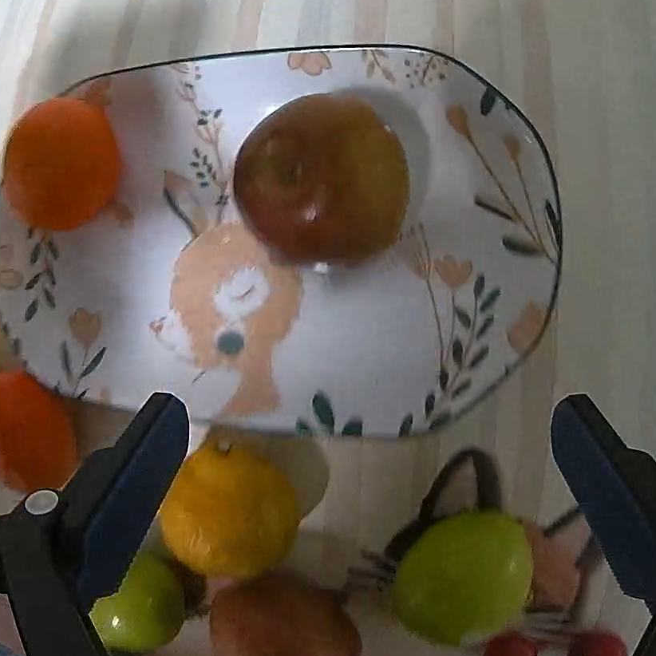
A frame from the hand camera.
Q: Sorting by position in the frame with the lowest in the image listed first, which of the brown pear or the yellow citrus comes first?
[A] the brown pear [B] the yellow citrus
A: A
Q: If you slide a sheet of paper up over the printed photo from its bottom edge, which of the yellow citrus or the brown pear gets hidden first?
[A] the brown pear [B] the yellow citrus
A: A
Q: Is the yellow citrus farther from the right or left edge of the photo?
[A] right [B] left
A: A
